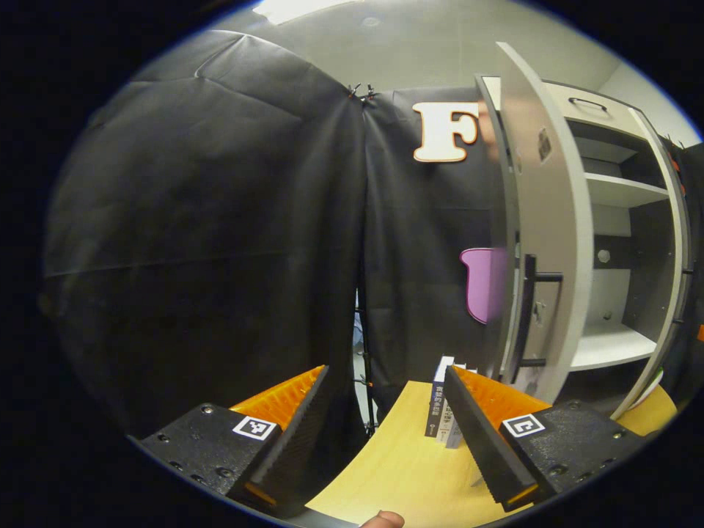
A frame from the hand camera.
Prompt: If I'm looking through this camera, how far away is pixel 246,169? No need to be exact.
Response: 38 cm

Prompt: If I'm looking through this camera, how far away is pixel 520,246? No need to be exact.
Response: 31 cm

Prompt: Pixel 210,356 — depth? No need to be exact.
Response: 33 cm

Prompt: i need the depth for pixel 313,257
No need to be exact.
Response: 56 cm

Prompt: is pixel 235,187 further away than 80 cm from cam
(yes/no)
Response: No

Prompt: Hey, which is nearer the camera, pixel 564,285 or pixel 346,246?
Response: Pixel 564,285

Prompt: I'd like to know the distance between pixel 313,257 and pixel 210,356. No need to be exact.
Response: 34 cm

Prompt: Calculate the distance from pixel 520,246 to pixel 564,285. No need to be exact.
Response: 21 cm

